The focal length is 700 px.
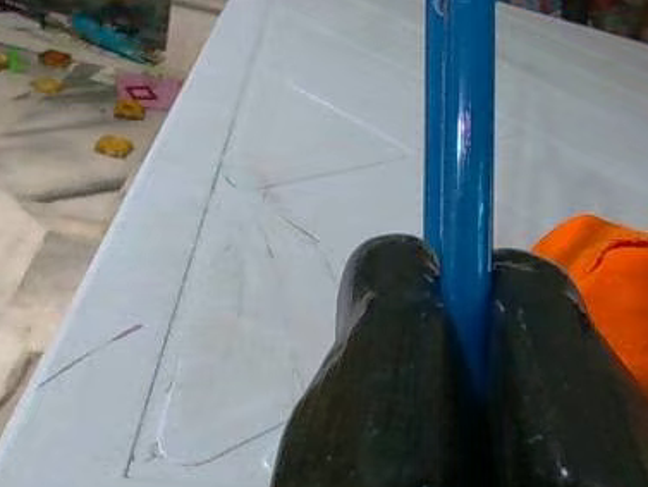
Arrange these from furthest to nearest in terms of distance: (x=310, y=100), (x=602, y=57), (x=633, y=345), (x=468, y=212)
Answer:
(x=602, y=57), (x=310, y=100), (x=633, y=345), (x=468, y=212)

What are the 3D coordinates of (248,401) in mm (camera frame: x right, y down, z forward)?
(-19, 41, 186)

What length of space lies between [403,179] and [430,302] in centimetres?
25.7

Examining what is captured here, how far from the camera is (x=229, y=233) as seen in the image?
0.250m

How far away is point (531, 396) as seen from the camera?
0.063 m

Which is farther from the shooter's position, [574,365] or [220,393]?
[220,393]

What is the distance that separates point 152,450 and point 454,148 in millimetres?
113

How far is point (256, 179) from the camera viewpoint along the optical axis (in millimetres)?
288

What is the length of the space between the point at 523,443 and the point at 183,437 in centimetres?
12.4

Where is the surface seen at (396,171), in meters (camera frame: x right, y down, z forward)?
(0.035, -0.035, 0.338)

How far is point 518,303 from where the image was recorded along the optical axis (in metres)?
0.076

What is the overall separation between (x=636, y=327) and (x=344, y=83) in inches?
11.32

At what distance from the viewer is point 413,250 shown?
0.289ft

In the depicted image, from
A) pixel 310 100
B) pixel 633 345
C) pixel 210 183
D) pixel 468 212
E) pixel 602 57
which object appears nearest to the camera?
pixel 468 212

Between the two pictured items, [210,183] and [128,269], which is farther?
[210,183]

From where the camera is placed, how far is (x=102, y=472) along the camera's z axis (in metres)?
0.158

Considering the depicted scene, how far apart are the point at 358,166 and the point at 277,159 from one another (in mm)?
40

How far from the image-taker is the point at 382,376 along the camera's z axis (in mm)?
66

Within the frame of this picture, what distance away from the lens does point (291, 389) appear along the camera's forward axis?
0.193 m

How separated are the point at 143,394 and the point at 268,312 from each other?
5.0cm

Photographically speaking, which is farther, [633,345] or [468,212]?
[633,345]

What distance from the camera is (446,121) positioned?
0.285 ft

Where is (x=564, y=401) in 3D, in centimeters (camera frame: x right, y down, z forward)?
(2.2, 1.4, 6.1)
